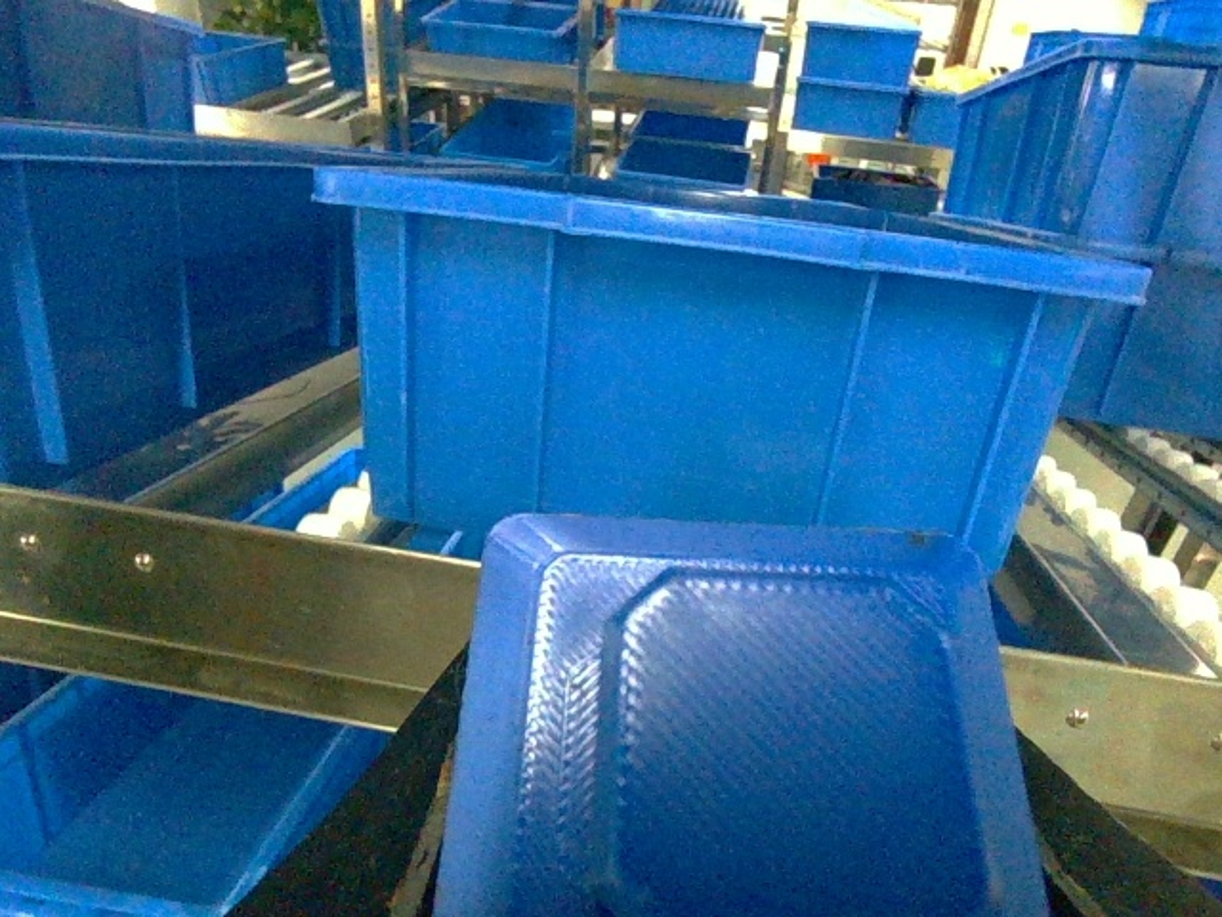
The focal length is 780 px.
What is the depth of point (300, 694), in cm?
36.2
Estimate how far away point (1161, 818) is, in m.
0.325
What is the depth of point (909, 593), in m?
0.067
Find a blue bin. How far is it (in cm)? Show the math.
Location: (617, 348)
Edges: (364, 348), (1061, 389)
Size in the image = √((1061 − 364)² + (389 − 348)²) = 698 px
Physical size ≈ 30.6 cm
Distance from the camera = focal length × physical size ÷ size in the image = 780 × 30.6 ÷ 698 = 34.2 cm
